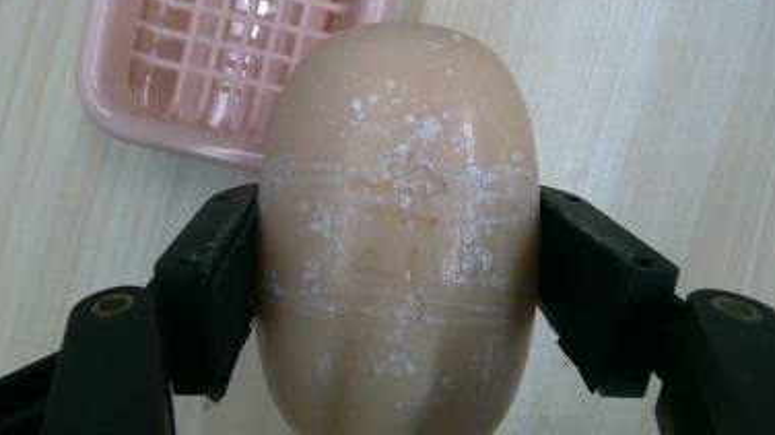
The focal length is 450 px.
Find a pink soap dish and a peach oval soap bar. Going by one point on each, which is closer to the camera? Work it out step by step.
Pink soap dish: at (215, 9), depth ≈ 14.7 cm
Peach oval soap bar: at (398, 236), depth ≈ 7.1 cm
Depths: 7.1 < 14.7
Answer: peach oval soap bar
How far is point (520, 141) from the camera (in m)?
0.08
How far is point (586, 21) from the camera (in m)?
0.15
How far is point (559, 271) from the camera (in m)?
0.08
